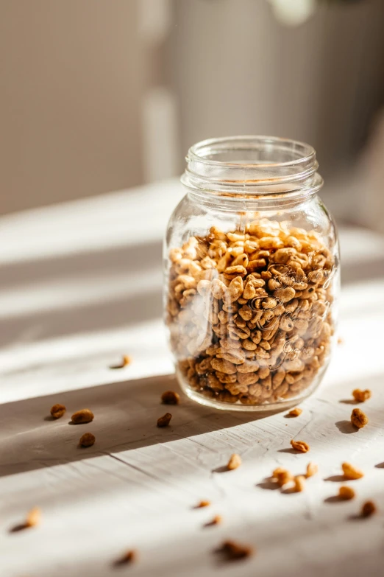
the jar base at (239, 406) z-depth ... 0.509 m
depth to the glass jar at (250, 275) ... 0.480 m
closest to lens, the jar mouth at (252, 166) or the spot at (54, 347) ... The jar mouth at (252, 166)
true distance the glass jar at (250, 275) to the jar mouth at (252, 166) ... 0.053 m
spatial distance the jar base at (239, 406) to the spot at (50, 345) ... 0.141 m
the spot at (246, 403) camera range ... 0.507 m
